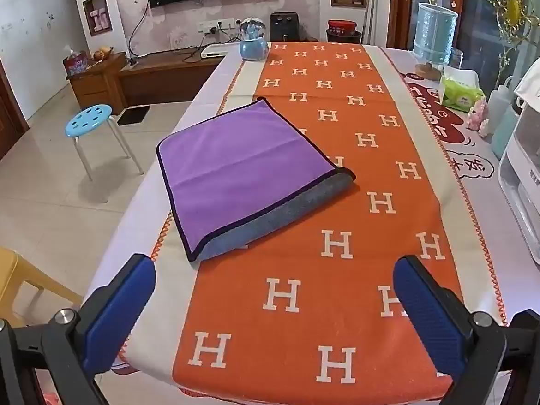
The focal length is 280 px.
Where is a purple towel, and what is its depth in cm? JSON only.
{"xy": [240, 173], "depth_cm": 51.2}
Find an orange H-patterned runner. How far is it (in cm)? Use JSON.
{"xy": [297, 318], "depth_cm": 31.9}
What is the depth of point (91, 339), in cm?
5.9
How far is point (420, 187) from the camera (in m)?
0.47
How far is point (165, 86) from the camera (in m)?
2.26
